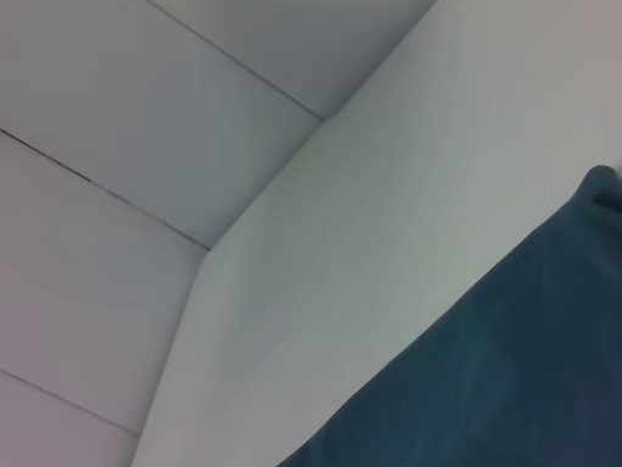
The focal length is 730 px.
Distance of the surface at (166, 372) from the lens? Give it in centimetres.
114.5cm
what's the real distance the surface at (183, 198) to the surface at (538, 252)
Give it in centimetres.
87.0cm
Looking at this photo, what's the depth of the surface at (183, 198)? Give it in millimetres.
1261mm
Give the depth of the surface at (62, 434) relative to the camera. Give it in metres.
1.021m
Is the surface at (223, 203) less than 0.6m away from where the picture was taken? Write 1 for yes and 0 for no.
0
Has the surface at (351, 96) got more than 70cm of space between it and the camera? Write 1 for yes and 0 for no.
1
